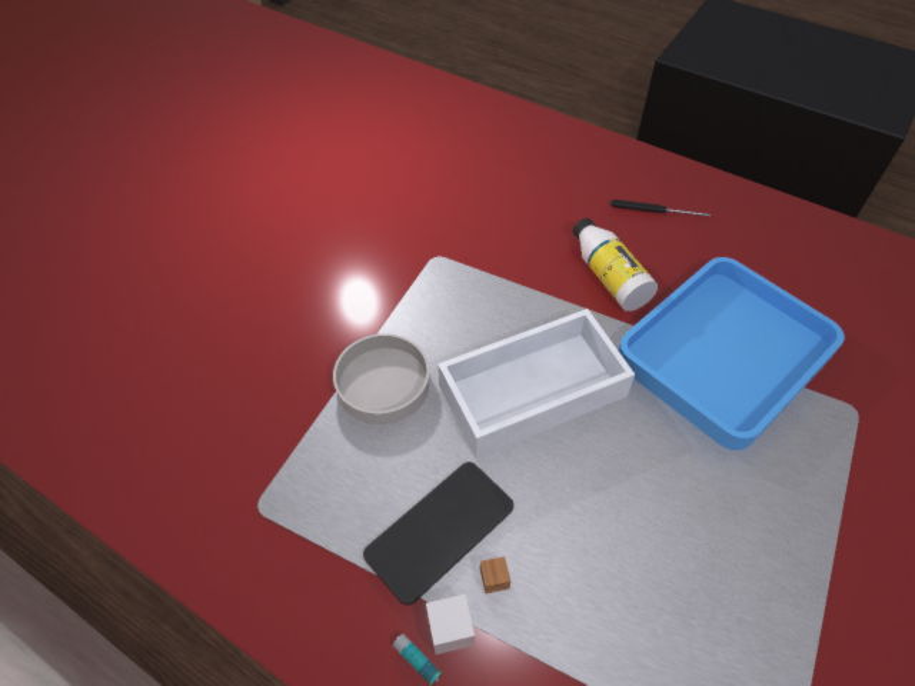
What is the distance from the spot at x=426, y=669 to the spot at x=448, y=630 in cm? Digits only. 4.2
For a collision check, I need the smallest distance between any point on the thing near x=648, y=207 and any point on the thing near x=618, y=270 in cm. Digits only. 7.1
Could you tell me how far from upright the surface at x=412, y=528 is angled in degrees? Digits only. 90
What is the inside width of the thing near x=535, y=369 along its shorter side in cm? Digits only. 8.9
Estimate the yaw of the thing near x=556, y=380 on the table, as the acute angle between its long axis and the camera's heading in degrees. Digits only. 67
